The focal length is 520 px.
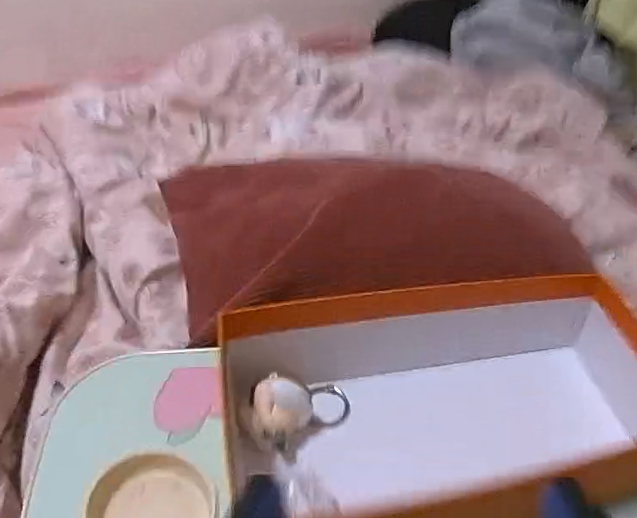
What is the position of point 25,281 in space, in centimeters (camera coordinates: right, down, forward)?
(-30.2, 0.9, 47.7)

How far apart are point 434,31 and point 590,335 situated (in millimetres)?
979

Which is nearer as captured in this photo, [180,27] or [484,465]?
[484,465]

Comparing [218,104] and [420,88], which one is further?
[420,88]

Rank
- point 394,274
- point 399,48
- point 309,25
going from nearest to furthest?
point 394,274 < point 399,48 < point 309,25

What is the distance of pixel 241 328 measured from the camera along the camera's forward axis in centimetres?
28.2

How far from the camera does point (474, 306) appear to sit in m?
0.300

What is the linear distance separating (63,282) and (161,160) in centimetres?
31.4

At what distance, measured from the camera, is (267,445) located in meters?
0.279

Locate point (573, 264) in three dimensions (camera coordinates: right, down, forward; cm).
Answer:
(19.1, 0.0, 36.4)

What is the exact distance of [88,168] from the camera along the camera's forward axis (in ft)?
2.103

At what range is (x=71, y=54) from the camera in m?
1.137

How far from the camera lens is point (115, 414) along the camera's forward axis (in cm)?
30.0

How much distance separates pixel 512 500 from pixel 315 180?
27.9 cm

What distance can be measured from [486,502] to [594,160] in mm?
757

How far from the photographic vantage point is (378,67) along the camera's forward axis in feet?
3.261

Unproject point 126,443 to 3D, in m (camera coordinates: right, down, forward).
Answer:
(-0.118, 0.103, 0.283)

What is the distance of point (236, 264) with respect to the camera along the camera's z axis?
40.6cm

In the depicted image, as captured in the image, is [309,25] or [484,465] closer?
[484,465]

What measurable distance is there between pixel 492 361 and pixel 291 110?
1.970 feet

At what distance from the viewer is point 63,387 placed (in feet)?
1.455

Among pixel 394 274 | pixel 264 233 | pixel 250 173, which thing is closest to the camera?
pixel 394 274

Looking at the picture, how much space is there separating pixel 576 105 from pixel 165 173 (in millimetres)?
768
